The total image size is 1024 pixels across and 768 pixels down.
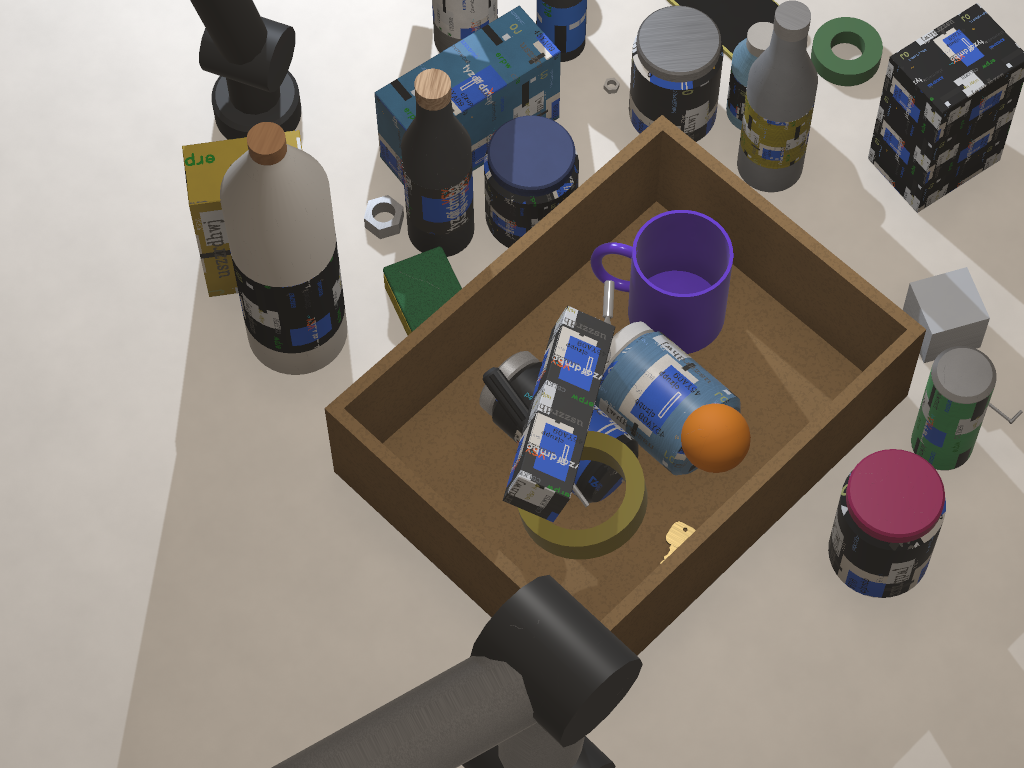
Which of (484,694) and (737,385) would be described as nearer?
(484,694)

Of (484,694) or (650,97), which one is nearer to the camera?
(484,694)

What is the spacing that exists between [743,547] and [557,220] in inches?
12.45

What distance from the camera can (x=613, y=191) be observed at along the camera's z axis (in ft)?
7.378

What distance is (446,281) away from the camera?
2271 mm

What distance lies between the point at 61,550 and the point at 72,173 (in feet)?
1.227

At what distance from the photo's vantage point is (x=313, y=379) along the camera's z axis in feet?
7.434

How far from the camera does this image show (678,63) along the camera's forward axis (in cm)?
227.3

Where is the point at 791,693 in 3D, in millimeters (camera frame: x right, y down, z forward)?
(229, 253, 2130)

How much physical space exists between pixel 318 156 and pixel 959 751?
30.87 inches

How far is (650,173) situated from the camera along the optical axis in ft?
7.503

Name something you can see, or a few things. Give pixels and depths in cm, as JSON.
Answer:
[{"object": "box", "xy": [947, 107], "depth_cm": 219.7}]

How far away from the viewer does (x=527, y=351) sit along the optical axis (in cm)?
221.6

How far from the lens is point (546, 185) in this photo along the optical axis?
2228 millimetres

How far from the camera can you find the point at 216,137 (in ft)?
7.813

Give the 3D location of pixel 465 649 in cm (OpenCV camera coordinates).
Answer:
(-3.8, 21.9, 214.9)

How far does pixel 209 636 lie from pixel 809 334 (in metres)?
0.584

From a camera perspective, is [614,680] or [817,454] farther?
[817,454]
